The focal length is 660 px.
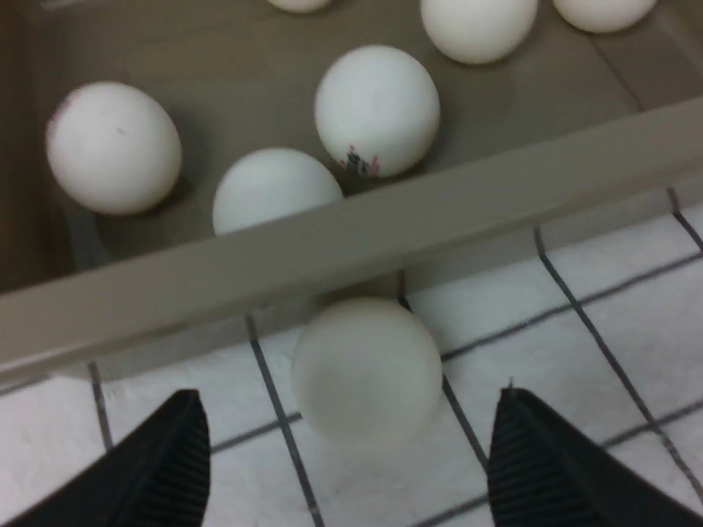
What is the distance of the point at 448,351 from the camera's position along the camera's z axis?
7.95 inches

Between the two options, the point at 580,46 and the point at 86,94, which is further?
the point at 580,46

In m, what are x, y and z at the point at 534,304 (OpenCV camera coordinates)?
(0.058, 0.013, 0.210)

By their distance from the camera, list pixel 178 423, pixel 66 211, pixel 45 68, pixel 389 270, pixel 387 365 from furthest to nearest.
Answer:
pixel 45 68, pixel 66 211, pixel 387 365, pixel 389 270, pixel 178 423

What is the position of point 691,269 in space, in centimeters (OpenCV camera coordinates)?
(10.9, 0.2, 21.6)

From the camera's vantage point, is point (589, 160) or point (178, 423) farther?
point (589, 160)

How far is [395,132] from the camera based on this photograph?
0.20m

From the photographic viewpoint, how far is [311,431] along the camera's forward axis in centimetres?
19.0

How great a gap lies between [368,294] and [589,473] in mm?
114

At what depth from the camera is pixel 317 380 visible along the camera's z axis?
0.569 ft

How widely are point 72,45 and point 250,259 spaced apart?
0.628ft

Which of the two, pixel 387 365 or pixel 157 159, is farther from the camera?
pixel 157 159

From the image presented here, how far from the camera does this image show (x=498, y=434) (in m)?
0.11

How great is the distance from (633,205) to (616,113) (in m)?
0.06

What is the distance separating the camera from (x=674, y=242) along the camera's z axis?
0.725 feet

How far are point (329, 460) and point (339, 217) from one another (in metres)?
0.09

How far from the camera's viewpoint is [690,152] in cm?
12.8

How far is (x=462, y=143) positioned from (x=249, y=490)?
137mm

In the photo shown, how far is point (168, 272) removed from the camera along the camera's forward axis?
0.376 feet

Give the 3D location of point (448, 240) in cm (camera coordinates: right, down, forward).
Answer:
(1.7, -0.4, 11.8)

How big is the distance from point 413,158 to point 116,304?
0.410 ft

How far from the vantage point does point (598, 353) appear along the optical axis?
0.20m

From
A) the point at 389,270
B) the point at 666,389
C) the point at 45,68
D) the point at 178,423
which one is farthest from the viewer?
the point at 45,68
